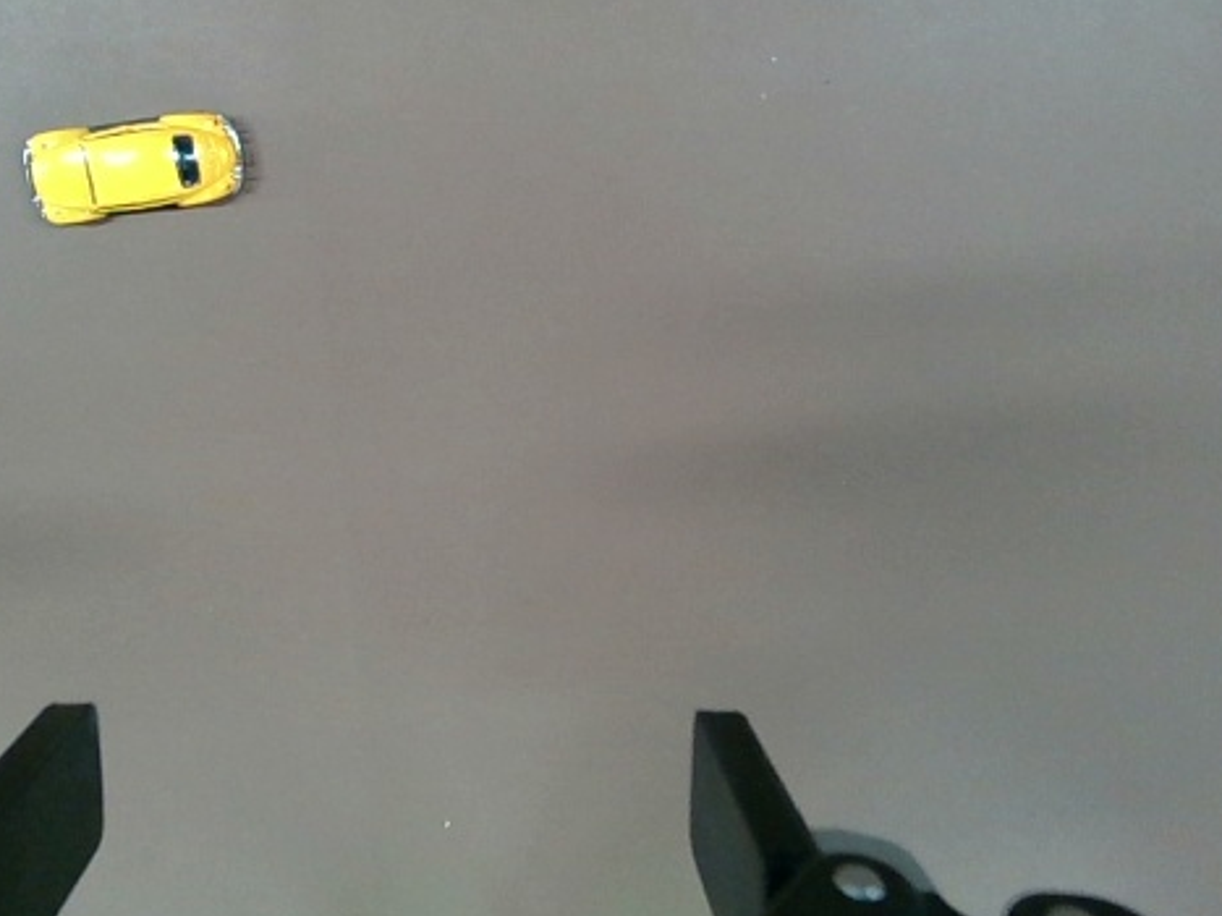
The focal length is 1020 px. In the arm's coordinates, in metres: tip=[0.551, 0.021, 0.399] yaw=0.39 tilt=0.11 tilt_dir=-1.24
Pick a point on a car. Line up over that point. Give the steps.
Car: pixel (179, 158)
Where the gripper would land: (449, 311)
Offset right in the picture: about -0.131 m
Offset up in the picture: about 0.083 m
Picture right, in the arm's axes = (cos(yaw), sin(yaw)) = (cos(0.39), sin(0.39)) = (0.925, 0.380)
Picture up, in the arm's axes = (-sin(yaw), cos(yaw)) = (-0.380, 0.925)
Move = offset right * picture right + offset up * picture up = -0.131 * (0.925, 0.380) + 0.083 * (-0.380, 0.925) = (-0.153, 0.027) m
Goal = tip + move = (0.551, 0.021) + (-0.153, 0.027) = (0.398, 0.048) m
Distance to move = sqrt((-0.153)^2 + 0.027^2) = 0.155 m
Already lined up (within 0.02 m)? 0.155 >= 0.02, so no
